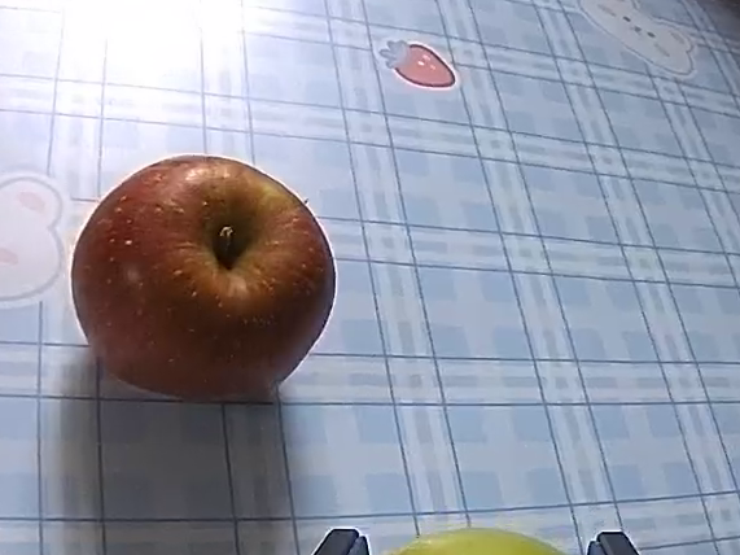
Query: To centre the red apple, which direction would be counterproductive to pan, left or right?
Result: right
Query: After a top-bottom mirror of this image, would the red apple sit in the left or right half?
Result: left
